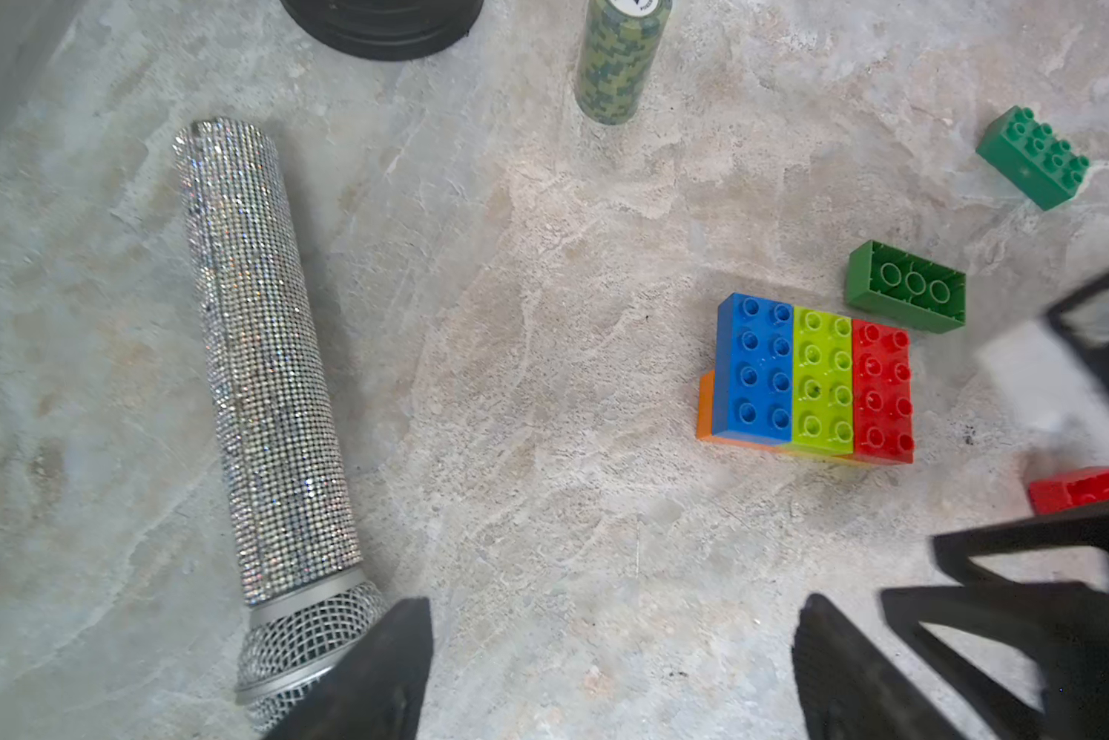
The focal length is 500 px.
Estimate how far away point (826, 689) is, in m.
0.081
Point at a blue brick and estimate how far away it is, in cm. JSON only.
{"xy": [757, 369], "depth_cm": 22.9}
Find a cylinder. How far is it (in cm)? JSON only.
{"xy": [619, 44], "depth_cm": 24.0}
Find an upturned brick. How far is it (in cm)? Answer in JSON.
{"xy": [909, 287], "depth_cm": 28.8}
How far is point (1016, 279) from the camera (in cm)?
32.4
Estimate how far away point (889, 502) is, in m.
0.266
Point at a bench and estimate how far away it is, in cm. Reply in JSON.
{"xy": [576, 518], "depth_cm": 23.1}
